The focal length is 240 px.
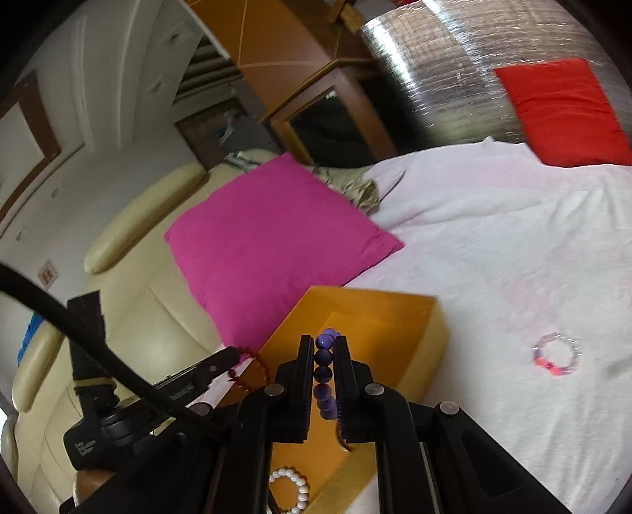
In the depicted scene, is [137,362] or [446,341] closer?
[446,341]

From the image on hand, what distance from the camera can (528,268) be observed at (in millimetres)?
222

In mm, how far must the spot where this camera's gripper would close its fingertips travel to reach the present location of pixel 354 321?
216

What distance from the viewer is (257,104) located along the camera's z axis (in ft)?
13.300

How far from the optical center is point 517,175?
0.325 m

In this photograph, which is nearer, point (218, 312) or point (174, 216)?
point (218, 312)

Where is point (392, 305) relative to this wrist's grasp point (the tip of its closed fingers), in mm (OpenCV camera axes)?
(79, -7, 131)

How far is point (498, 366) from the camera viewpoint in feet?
0.573

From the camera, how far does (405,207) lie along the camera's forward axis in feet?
1.594

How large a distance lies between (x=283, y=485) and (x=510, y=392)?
24.2 cm

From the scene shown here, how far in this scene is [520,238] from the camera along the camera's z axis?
26.6 cm

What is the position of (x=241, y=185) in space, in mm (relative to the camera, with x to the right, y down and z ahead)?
(-168, -200, 480)

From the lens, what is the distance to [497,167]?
1.164 feet

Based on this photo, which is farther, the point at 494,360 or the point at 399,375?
the point at 399,375

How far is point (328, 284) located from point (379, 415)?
13.52 inches

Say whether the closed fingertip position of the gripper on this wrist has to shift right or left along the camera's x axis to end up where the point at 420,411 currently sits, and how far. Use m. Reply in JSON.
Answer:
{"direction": "right", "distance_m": 0.035}

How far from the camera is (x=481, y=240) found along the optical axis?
31.8 centimetres

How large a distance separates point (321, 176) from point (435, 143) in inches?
20.45

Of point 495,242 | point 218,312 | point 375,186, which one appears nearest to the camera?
point 495,242

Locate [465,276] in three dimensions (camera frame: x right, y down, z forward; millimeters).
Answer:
(193, -3, 283)

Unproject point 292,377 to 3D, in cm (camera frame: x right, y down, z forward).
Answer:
(-1.1, 4.0, 9.2)

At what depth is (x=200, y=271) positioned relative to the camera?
41.6 cm

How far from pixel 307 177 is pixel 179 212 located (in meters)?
0.425

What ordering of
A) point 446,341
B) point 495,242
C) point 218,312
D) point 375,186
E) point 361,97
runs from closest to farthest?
point 446,341 → point 495,242 → point 218,312 → point 375,186 → point 361,97

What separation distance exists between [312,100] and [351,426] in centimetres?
92.3

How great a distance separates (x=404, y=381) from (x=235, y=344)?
313 mm

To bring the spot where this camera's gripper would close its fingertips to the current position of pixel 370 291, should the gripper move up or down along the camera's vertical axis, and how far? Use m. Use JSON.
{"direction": "up", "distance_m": 0.022}
